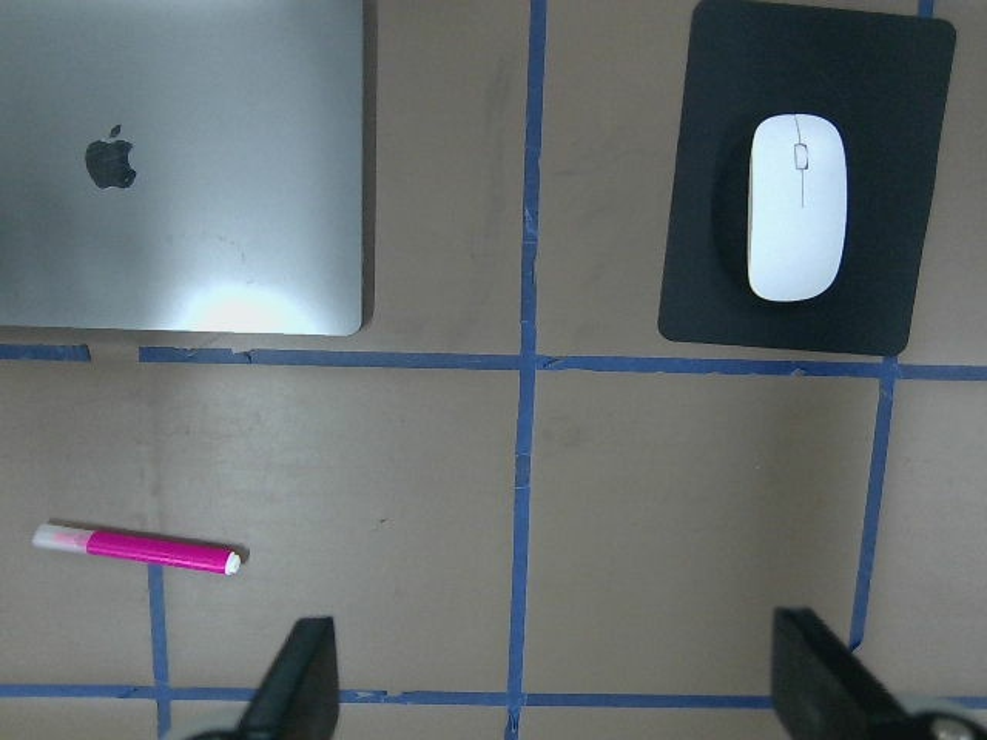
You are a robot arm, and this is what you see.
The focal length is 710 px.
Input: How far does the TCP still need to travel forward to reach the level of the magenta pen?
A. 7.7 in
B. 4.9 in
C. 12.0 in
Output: C. 12.0 in
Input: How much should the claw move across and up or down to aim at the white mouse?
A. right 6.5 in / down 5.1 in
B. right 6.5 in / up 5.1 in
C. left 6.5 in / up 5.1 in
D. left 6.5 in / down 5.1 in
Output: B. right 6.5 in / up 5.1 in
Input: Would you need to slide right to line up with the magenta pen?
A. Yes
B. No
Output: B. No
